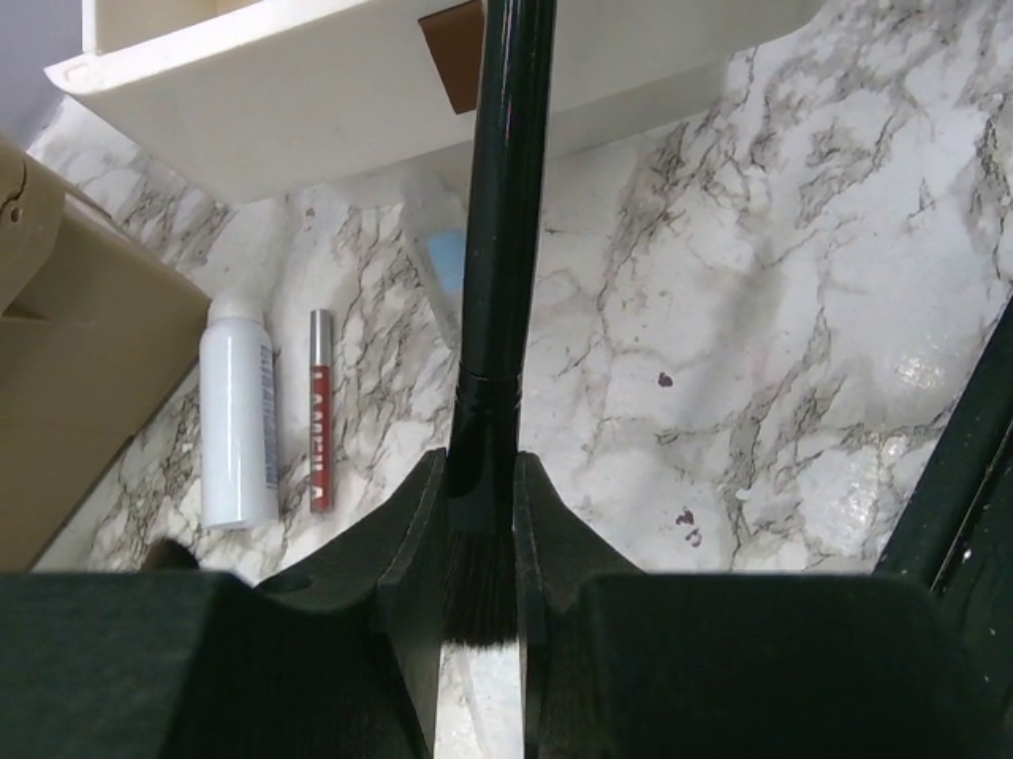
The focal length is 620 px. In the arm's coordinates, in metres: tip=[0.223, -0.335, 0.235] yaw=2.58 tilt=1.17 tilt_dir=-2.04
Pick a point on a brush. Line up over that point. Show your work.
Brush: pixel (508, 166)
Where the gripper would land: (483, 465)
Error right in the image ≈ 0.016 m
Error up in the image ≈ 0.050 m
Image right, in the arm's axes = (cos(yaw), sin(yaw)) = (cos(2.58), sin(2.58)) = (-0.846, 0.533)
Image up, in the arm's axes = (-sin(yaw), cos(yaw)) = (-0.533, -0.846)
Move = error right · image right + error up · image up = 0.016 · (-0.846, 0.533) + 0.050 · (-0.533, -0.846) = (-0.040, -0.034) m
New position = tip + move = (0.223, -0.335) + (-0.040, -0.034) = (0.183, -0.369) m
Distance to move = √((-0.040)² + (-0.034)²) = 0.052 m
Lined up before moving (within 0.02 m)? 0.052 ≥ 0.02, so no
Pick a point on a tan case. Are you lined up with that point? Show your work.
Tan case: pixel (100, 323)
Where the gripper would land: (483, 465)
Error right in the image ≈ -0.260 m
Error up in the image ≈ 0.108 m
Image right, in the arm's axes = (cos(yaw), sin(yaw)) = (cos(2.58), sin(2.58)) = (-0.846, 0.533)
Image up, in the arm's axes = (-sin(yaw), cos(yaw)) = (-0.533, -0.846)
Move = error right · image right + error up · image up = -0.260 · (-0.846, 0.533) + 0.108 · (-0.533, -0.846) = (0.162, -0.230) m
New position = tip + move = (0.223, -0.335) + (0.162, -0.230) = (0.385, -0.565) m
Distance to move = √(0.162² + (-0.230)²) = 0.281 m
Lined up (within 0.02 m)? 0.281 ≥ 0.02, so no
